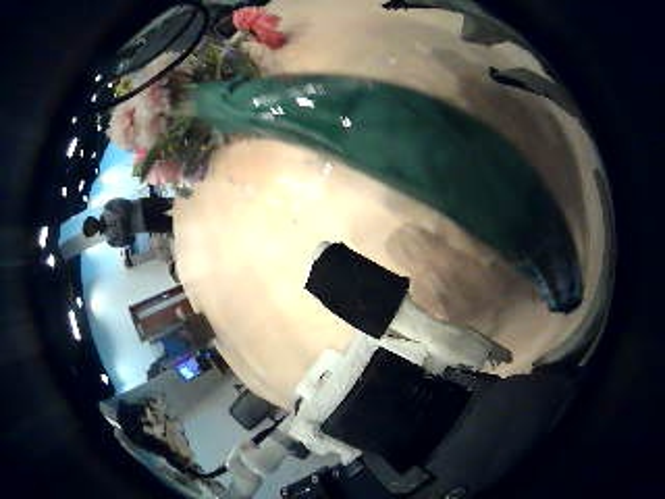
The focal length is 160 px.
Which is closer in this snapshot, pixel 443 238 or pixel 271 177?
pixel 443 238

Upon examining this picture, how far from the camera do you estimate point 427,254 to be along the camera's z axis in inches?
3.05

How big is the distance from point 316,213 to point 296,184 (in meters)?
0.03

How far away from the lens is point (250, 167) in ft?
0.43

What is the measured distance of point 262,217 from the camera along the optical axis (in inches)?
5.37

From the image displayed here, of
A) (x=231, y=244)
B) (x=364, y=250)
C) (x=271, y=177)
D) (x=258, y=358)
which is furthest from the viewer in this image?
(x=258, y=358)

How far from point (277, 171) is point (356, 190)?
68mm

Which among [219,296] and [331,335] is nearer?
[331,335]

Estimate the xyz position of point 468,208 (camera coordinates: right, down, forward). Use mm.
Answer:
(43, -11, 37)

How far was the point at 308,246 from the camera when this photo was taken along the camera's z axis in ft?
0.39

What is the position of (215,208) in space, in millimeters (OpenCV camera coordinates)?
(-156, -51, 187)

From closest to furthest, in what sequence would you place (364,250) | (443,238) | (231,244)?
(443,238) → (364,250) → (231,244)

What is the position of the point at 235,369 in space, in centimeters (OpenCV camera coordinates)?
(-38.5, 52.3, 49.0)

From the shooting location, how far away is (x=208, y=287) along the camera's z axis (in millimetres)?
300

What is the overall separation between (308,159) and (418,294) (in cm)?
11.3

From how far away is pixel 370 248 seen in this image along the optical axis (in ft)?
0.31

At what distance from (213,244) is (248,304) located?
0.11 m

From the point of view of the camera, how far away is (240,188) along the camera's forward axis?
145 mm

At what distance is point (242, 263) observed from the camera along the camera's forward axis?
178 mm

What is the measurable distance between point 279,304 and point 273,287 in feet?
0.07

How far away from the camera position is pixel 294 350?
0.17 metres

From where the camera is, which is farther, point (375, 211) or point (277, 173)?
point (277, 173)

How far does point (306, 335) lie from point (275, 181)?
0.494 ft
